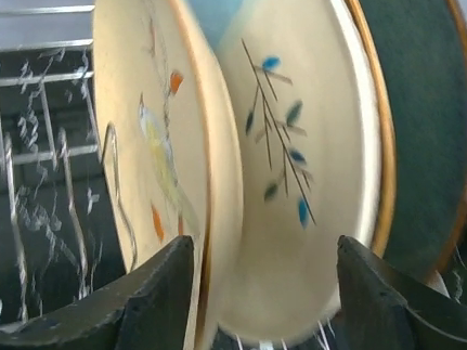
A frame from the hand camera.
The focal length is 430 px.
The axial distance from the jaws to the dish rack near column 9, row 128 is 0.15 m.
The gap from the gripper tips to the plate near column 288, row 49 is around 0.08 m.
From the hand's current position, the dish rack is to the left.
